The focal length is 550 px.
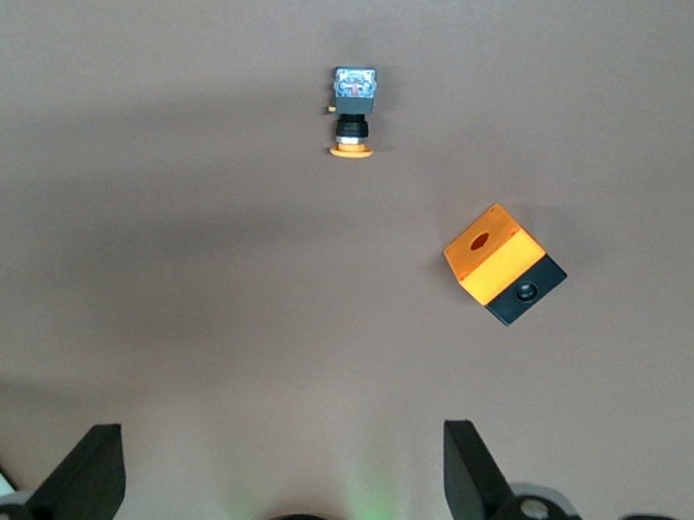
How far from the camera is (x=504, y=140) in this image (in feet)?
1.672

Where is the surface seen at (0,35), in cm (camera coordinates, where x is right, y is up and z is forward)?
(-30.6, 19.8, 45.3)

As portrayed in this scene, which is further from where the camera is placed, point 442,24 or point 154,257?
point 154,257

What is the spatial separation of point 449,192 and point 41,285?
0.426 m

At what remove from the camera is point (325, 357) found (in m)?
0.599

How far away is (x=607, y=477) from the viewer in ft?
2.236

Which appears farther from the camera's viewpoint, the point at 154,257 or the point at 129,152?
the point at 154,257

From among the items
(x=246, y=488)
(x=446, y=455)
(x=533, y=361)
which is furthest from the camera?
(x=246, y=488)

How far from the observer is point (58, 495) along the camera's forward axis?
0.373ft

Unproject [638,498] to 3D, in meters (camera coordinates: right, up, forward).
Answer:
(0.356, -0.291, 0.697)

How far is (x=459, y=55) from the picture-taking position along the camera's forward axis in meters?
0.478

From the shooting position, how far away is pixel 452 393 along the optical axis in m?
0.625

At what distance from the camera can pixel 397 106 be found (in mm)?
493

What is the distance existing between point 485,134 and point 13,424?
613mm

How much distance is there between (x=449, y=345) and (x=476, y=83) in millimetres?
274

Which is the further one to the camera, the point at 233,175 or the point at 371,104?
the point at 233,175

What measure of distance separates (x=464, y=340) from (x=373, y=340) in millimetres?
98

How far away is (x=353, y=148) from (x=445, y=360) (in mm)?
263

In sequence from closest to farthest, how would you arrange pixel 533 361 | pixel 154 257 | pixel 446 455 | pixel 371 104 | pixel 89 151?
pixel 446 455, pixel 371 104, pixel 89 151, pixel 154 257, pixel 533 361

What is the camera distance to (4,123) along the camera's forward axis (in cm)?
48.4

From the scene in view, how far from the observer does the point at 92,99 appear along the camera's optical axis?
47.9cm

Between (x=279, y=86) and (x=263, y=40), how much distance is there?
0.042m

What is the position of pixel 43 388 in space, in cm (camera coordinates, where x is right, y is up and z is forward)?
(-34.3, -14.5, 60.2)
